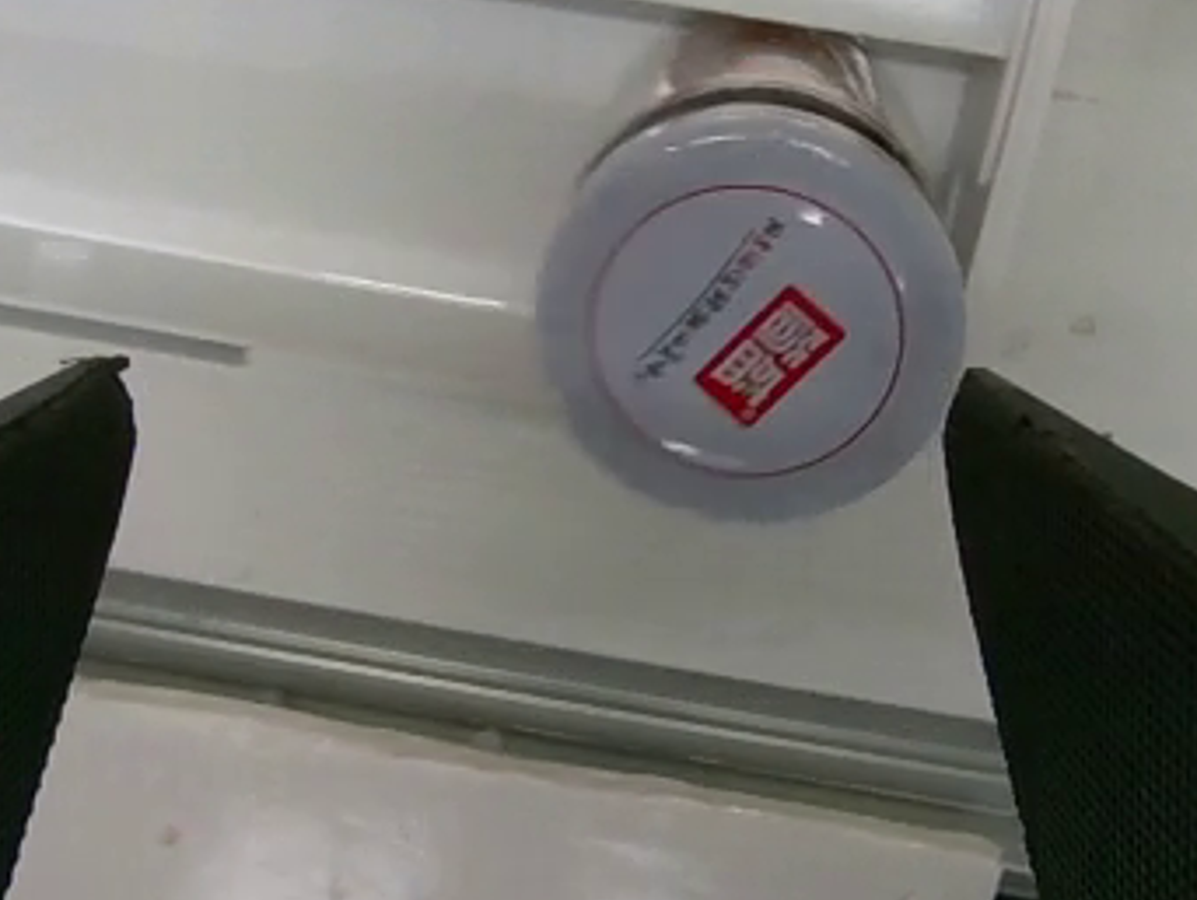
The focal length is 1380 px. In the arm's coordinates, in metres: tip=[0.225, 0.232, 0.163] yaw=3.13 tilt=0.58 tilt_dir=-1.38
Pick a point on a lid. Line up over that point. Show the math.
Lid: pixel (757, 302)
Spot straight below the gripper: (592, 262)
Error right in the picture ≈ 0.023 m
Error up in the picture ≈ -0.005 m
Picture right, in the arm's axes = (cos(yaw), sin(yaw)) = (cos(3.13), sin(3.13)) = (-1.000, 0.012)
Picture up, in the arm's axes = (-sin(yaw), cos(yaw)) = (-0.012, -1.000)
Move = error right × picture right + error up × picture up = 0.023 × (-1.000, 0.012) + (-0.005) × (-0.012, -1.000) = (-0.023, 0.005) m
New position = tip + move = (0.225, 0.232) + (-0.023, 0.005) = (0.202, 0.237) m
Distance to move = √((-0.023)² + 0.005²) = 0.024 m
Lined up before moving (within 0.02 m)? 0.024 ≥ 0.02, so no
